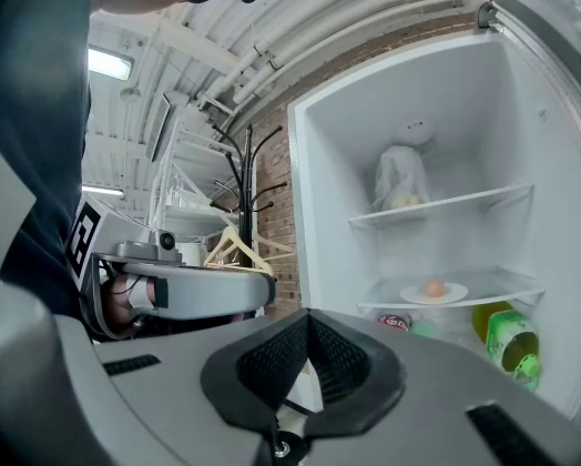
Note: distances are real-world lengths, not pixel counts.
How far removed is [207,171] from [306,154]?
1.424 meters

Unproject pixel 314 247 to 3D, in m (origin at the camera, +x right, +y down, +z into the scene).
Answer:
(0.039, 0.025, 0.271)

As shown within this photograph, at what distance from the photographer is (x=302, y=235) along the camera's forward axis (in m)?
0.285

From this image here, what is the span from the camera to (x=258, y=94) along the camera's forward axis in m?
1.546

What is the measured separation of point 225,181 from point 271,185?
2.023ft

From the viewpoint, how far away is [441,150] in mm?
364

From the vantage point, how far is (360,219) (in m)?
0.358

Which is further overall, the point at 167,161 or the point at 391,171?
the point at 167,161

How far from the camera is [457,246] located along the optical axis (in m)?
0.396

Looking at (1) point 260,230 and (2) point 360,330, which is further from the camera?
(1) point 260,230

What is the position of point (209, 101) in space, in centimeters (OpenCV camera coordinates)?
(-96.7, -145.9, 153.9)

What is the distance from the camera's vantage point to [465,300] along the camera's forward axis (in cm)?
21.1

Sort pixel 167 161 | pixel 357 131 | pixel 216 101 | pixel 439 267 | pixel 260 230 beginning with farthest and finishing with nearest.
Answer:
1. pixel 216 101
2. pixel 260 230
3. pixel 167 161
4. pixel 439 267
5. pixel 357 131

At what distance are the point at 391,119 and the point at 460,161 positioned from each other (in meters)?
0.357

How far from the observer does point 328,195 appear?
32.5 centimetres

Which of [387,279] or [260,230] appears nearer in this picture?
[387,279]

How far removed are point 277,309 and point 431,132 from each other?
124.9 centimetres

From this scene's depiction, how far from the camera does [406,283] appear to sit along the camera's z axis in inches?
19.31

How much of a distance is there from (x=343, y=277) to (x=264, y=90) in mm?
2009

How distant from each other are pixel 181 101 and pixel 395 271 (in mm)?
2697

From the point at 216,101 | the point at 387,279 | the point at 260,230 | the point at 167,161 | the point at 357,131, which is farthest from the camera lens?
the point at 216,101

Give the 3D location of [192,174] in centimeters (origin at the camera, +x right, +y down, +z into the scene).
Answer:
(-90.7, -52.1, 140.9)

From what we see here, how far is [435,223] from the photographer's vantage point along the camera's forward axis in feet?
1.482
